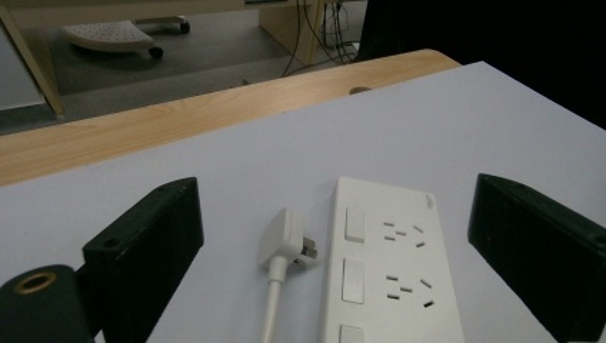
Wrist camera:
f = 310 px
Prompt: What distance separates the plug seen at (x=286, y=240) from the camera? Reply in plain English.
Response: The plug seen at (x=286, y=240) lies at roughly 0.204m from the camera.

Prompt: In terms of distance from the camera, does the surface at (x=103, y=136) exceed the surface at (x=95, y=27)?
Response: No.

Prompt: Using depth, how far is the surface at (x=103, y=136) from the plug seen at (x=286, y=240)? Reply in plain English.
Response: Measured point to point, the surface at (x=103, y=136) and the plug seen at (x=286, y=240) are 0.247m apart.

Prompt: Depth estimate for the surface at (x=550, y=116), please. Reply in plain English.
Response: The surface at (x=550, y=116) appears at a camera distance of 0.436m.

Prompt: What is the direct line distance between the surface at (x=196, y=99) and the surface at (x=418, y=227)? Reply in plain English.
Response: A string stretched from the surface at (x=196, y=99) to the surface at (x=418, y=227) would measure 0.301m.

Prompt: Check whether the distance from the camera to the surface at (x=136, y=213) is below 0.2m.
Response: Yes.

